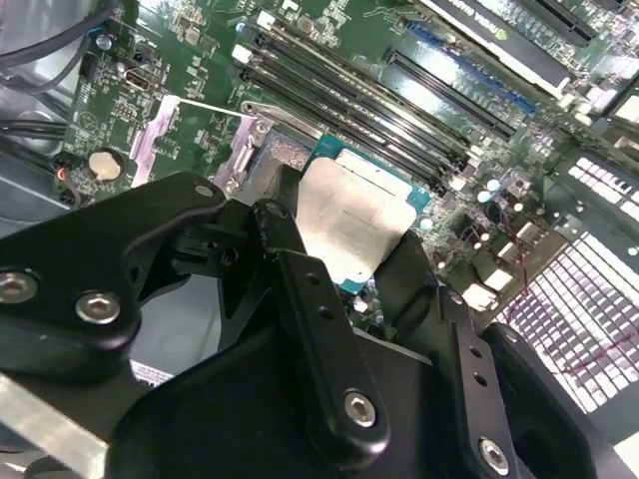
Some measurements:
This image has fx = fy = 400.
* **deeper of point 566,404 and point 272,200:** point 272,200
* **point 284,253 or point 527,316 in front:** point 284,253
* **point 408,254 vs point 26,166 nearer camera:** point 408,254
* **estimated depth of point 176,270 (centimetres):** 10.2
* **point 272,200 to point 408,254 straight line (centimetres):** 5.5
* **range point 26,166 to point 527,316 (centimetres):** 35.6
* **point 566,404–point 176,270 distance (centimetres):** 10.2
